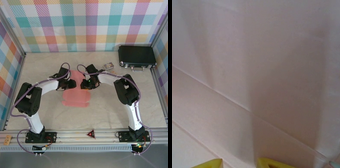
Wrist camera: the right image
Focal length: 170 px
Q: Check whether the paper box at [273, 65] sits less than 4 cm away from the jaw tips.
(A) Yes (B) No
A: (B)
